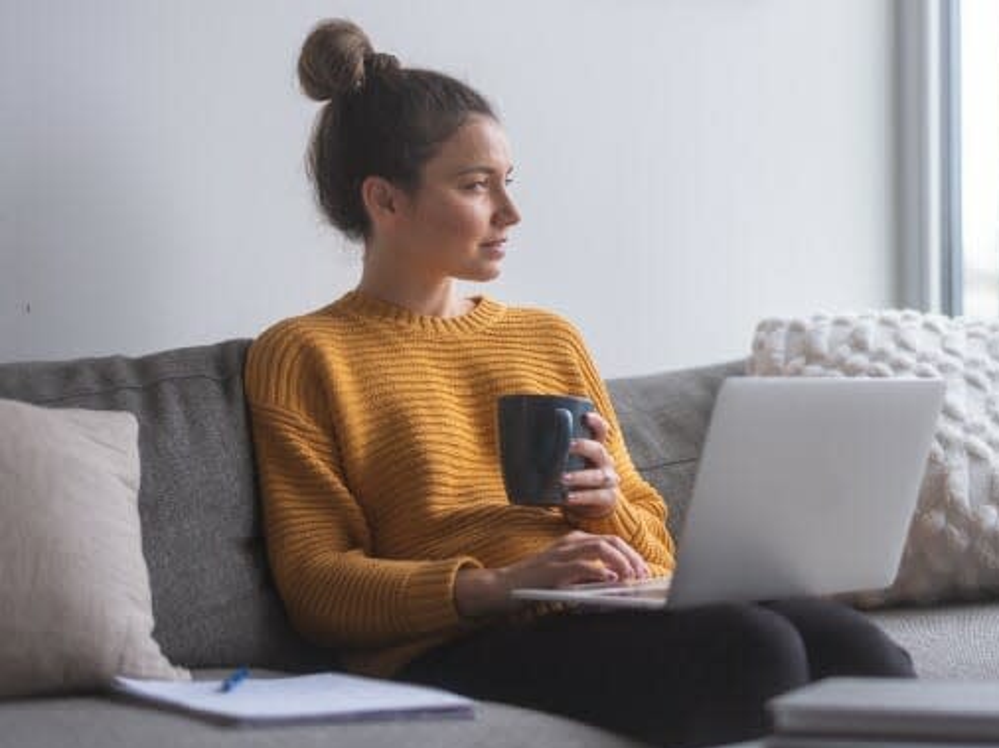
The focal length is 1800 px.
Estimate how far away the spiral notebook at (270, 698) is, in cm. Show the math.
Opposite edges: (132, 698), (466, 698)
Actual size ~ 28.9 cm
Size in the image = 466 - 132 = 334 px
Depth = focal length * actual size / size in the image = 1800 * 28.9 / 334 = 155.7 cm
